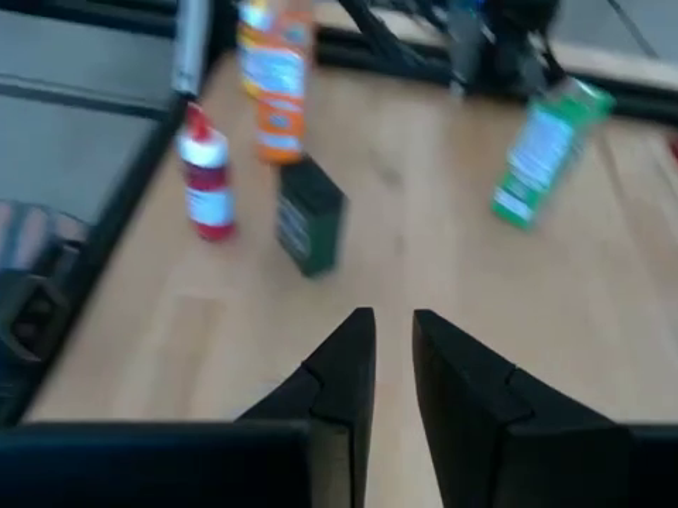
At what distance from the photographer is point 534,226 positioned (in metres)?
0.449

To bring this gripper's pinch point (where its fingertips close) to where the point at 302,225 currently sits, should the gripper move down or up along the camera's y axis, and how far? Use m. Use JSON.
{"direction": "up", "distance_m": 0.039}

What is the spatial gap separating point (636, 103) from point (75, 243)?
2.216 feet

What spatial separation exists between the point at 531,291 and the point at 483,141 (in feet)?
0.692

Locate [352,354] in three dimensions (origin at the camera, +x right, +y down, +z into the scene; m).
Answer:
(0.002, 0.017, 0.079)

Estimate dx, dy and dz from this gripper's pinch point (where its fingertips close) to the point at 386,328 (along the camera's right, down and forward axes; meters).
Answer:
(0.023, 0.040, 0.250)

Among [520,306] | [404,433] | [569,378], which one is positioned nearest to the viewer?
[404,433]

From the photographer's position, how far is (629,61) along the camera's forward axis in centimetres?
70.1

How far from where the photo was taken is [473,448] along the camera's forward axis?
6.7cm

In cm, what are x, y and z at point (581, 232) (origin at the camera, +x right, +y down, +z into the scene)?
(24.3, -2.2, 45.1)

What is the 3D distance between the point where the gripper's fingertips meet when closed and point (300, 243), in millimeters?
256

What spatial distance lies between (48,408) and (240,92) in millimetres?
382

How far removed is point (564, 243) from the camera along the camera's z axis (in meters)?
0.438

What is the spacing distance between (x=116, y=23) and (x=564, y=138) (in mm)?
557

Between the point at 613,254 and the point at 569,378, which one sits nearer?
the point at 569,378

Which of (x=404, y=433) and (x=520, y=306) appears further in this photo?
(x=520, y=306)

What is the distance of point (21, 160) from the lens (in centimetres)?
158.8

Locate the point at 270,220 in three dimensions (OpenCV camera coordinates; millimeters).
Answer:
(-61, -30, 416)

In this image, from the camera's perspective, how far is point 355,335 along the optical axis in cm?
8.8

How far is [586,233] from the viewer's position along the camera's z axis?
0.450 metres

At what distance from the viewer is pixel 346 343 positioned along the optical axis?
0.277 ft

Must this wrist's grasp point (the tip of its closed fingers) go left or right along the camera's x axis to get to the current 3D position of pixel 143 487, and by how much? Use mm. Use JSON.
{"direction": "left", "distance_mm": 30}

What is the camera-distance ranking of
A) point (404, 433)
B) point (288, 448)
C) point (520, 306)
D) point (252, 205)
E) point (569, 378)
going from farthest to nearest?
point (252, 205), point (520, 306), point (569, 378), point (404, 433), point (288, 448)

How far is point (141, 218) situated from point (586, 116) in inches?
15.06

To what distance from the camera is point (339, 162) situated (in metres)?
0.476

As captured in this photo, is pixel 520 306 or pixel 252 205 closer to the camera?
pixel 520 306

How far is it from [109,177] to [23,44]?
3.278 feet
